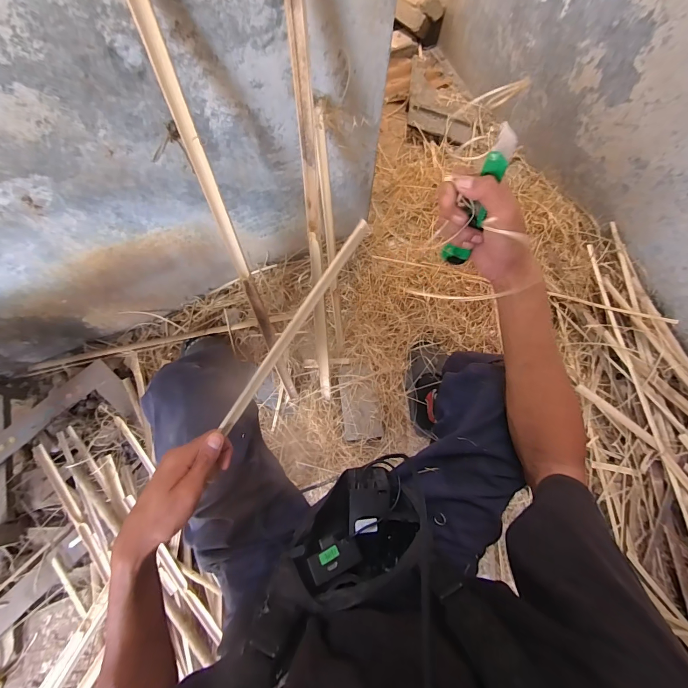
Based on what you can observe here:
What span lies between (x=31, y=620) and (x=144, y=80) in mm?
1205

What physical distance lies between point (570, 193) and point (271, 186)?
102.5 centimetres

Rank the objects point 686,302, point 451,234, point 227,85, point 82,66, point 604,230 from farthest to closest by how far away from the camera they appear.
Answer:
1. point 604,230
2. point 686,302
3. point 227,85
4. point 82,66
5. point 451,234

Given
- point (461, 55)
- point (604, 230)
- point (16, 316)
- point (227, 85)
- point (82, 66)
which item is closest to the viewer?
point (82, 66)

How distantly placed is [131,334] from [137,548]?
2.971 ft

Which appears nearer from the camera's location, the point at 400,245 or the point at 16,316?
the point at 16,316

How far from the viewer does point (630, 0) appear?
0.822m

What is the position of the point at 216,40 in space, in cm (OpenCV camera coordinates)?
(-19.3, -45.8, 51.1)

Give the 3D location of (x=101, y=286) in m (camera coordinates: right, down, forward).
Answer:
(-0.625, -0.147, 0.872)

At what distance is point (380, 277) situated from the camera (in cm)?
108.6

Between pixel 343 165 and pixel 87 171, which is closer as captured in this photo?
pixel 87 171

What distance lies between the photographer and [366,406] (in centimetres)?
93.8

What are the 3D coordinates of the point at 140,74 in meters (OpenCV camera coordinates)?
(-0.306, -0.406, 0.510)

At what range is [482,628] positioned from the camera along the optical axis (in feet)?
0.902

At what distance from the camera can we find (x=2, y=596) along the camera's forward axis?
82.2 centimetres

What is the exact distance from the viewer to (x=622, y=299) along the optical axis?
1011 millimetres

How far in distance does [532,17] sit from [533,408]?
1.307 m

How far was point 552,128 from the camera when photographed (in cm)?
114.7

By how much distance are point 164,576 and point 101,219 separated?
0.815 meters

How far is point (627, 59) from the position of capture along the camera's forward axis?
2.867 feet

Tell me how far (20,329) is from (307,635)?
3.433 ft

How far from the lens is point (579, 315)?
1005mm

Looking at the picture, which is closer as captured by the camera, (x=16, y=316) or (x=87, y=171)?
(x=87, y=171)
